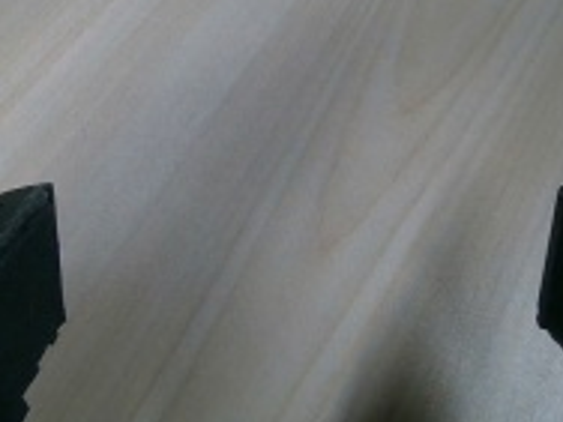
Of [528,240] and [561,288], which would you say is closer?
[561,288]

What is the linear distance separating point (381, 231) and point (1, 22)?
4.24 inches

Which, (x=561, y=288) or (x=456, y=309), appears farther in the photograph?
(x=456, y=309)

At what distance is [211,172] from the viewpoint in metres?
0.144

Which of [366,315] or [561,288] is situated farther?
[366,315]

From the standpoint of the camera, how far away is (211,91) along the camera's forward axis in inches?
6.01

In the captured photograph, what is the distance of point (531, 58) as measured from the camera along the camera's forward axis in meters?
0.160

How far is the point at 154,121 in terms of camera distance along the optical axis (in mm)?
149

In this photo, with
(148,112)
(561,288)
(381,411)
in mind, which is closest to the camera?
(561,288)

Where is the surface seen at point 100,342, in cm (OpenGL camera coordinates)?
(-3.6, -2.6, -12.7)

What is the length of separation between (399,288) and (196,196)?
47mm

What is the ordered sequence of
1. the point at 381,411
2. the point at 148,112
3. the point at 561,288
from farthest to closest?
the point at 148,112 > the point at 381,411 > the point at 561,288

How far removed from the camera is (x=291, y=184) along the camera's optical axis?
143 millimetres

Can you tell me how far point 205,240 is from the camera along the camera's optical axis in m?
0.137

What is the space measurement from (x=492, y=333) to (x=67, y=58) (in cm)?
11.5

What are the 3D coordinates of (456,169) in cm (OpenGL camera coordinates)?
(3.9, 0.9, -14.7)

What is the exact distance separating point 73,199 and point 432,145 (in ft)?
0.266

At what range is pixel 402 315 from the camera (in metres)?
0.132

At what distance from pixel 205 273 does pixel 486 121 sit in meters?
0.074

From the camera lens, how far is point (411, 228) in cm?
14.0

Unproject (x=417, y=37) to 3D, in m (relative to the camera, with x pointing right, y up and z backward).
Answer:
(0.034, 0.043, -0.162)

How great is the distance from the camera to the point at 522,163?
0.485ft

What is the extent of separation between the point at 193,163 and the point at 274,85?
28mm
